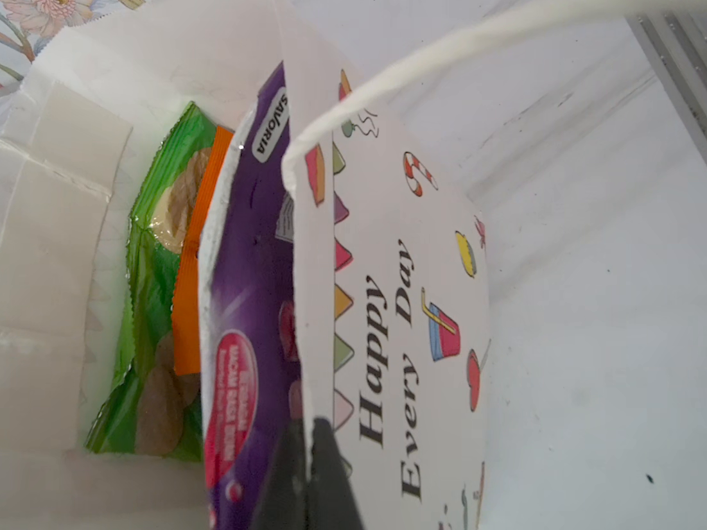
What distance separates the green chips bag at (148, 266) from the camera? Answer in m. 0.204 meters
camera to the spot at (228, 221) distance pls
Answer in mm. 108 millimeters
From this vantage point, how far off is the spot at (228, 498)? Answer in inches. 3.7 inches
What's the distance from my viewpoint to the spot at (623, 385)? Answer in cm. 33.3 centimeters
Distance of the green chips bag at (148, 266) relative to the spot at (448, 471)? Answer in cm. 15.5 centimeters
